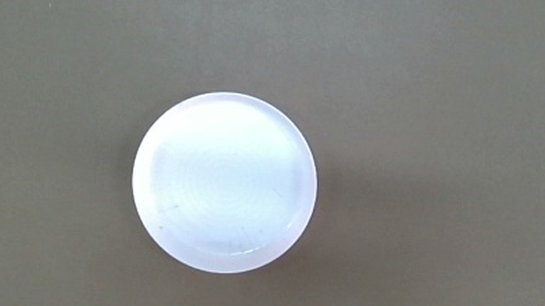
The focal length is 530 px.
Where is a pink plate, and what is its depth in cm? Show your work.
Pixel: (225, 183)
Edges: (159, 117), (289, 247)
Size in pixels = √((289 - 159)² + (247 - 117)²) = 184 px
Actual size ≈ 18.6 cm
Depth = focal length · actual size / size in pixels = 530 · 18.6 / 184 = 53.6 cm
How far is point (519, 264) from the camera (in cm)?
56.0
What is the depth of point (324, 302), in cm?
57.3
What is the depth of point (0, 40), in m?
0.530
